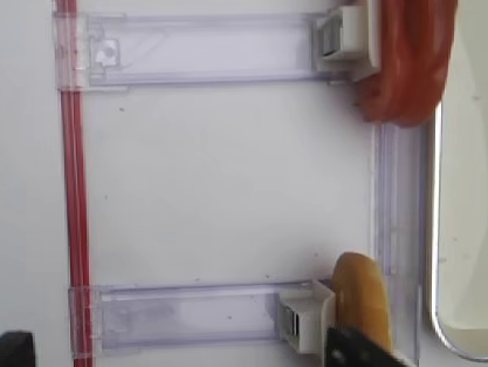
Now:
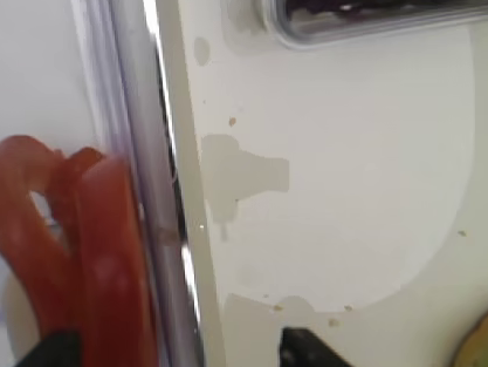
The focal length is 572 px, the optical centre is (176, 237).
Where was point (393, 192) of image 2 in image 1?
out of view
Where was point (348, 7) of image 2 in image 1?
out of view
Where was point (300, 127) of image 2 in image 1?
out of view
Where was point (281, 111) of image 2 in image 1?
out of view
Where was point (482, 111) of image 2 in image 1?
out of view
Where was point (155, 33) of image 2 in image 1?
out of view
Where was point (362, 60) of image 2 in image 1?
out of view
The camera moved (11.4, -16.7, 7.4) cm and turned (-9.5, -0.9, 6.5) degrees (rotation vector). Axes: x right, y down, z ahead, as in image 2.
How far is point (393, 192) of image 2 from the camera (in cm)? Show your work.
Same point in image 1: out of view, so can't triangulate
Estimated depth ~ 20.0 cm
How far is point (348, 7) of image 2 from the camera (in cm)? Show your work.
Same point in image 1: out of view, so can't triangulate
Estimated depth ~ 16.3 cm
